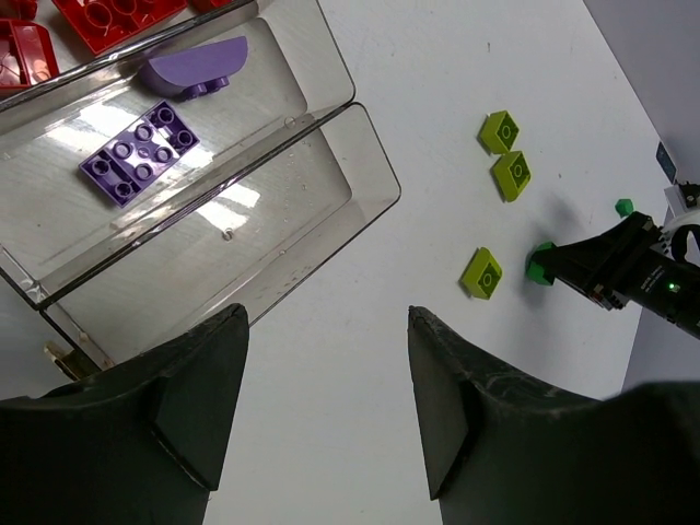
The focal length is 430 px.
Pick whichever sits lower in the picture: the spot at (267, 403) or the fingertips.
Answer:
The spot at (267, 403)
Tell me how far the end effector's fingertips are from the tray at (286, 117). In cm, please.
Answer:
22.1
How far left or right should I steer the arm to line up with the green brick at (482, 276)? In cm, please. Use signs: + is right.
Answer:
15.4
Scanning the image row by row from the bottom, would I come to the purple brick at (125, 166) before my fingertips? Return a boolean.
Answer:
False
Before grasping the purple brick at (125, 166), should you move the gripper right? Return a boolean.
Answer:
False
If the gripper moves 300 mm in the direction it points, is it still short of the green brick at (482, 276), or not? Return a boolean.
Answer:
False
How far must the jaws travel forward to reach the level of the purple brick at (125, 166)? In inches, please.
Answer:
4.6
